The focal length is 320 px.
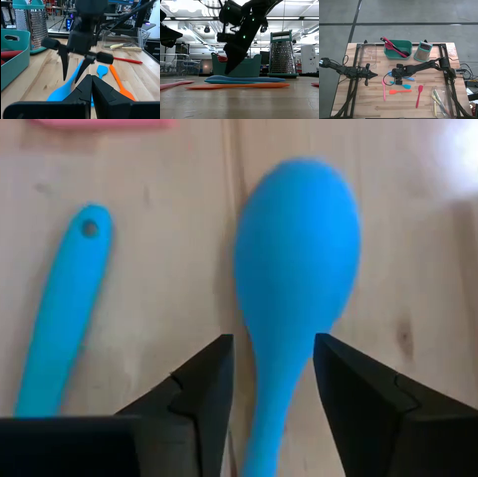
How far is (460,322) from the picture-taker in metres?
0.151

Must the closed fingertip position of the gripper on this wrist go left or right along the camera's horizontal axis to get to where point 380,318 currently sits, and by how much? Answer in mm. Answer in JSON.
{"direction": "right", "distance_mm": 49}

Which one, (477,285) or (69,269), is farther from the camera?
(477,285)

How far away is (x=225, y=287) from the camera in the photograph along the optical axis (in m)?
0.135

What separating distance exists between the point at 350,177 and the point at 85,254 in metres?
0.120

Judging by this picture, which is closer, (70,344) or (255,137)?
(70,344)

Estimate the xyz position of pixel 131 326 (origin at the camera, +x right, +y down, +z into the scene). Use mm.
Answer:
(-41, 11, 127)

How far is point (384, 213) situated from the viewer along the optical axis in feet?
0.497

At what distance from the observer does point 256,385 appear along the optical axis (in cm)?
13.1

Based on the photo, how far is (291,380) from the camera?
0.411 feet

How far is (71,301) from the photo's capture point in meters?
0.117

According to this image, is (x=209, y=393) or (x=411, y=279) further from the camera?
(x=411, y=279)

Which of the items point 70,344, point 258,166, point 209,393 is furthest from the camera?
point 258,166

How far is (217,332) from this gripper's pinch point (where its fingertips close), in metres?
0.033

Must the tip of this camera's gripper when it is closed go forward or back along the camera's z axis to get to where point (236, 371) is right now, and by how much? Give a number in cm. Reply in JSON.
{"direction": "forward", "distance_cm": 2.2}

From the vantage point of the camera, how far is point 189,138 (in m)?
0.141

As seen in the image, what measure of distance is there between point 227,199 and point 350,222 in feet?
0.177

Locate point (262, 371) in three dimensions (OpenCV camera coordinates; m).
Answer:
(0.009, 0.029, 0.125)

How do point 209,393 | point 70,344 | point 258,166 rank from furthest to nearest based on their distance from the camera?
point 258,166
point 70,344
point 209,393

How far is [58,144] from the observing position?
131mm

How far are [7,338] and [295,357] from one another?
106 mm

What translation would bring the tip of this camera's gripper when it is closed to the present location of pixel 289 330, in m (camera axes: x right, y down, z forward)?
(0.005, -0.006, 0.018)

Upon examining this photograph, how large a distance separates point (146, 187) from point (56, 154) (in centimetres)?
3.7

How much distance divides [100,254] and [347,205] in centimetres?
10.3

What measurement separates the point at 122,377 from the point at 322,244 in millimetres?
95

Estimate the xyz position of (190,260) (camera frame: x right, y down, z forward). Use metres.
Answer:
(-0.020, -0.015, 0.134)

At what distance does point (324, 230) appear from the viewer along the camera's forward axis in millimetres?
135
